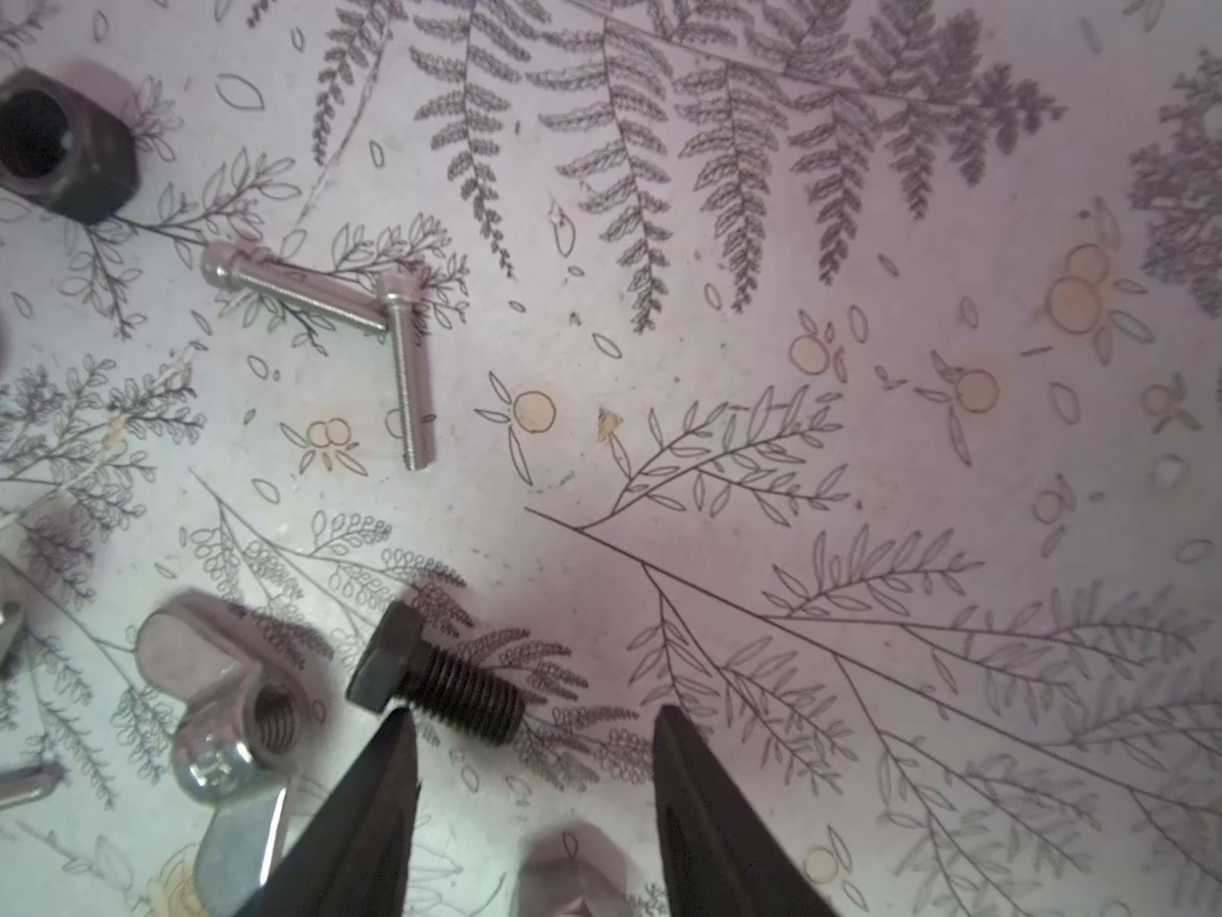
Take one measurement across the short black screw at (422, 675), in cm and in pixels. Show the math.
Actual size ≈ 3.4 cm
Endpoints: (367, 646), (521, 727)
Apparent size = √((521 − 367)² + (727 − 646)²) = 174 px
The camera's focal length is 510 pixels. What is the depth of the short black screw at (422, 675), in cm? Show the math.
Depth = focal length × actual size / apparent size = 510 × 3.4 / 174 = 10.0 cm
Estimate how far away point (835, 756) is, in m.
0.109
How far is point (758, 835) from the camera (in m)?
0.066
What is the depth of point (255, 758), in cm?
9.4
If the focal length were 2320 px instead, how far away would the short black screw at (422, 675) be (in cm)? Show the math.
Depth = focal length × actual size / apparent size = 2320 × 3.4 / 174 = 45.3 cm
